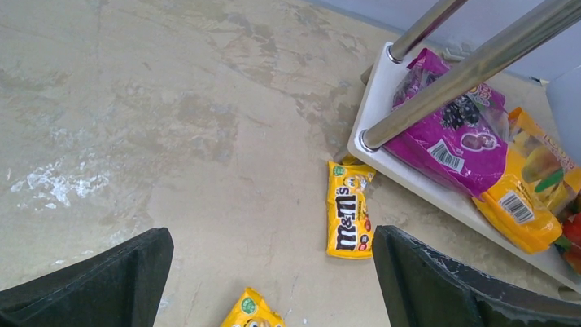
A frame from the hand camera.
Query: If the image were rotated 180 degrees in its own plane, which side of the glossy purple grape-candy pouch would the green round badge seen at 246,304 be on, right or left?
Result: right
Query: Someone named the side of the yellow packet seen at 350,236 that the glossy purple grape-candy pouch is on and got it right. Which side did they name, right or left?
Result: right
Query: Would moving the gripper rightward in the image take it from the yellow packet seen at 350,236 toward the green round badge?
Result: no
